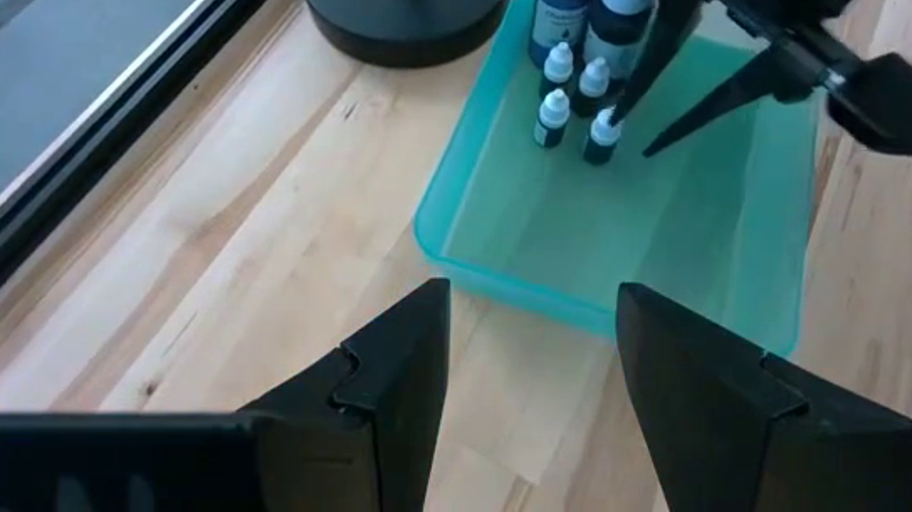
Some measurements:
Input: If the end effector travels 400 mm straight along where it's pointed, does it stop short of the shallow green tray located at (545, 227)? (yes/no)
Output: No
Input: How long is a straight line from the fingertips to the small bottle located at (551, 120), in mm?
Output: 235 mm
Input: Is the shallow green tray located at (545, 227) found on the right side of the jaws from the camera's view? (yes/no)
Output: Yes
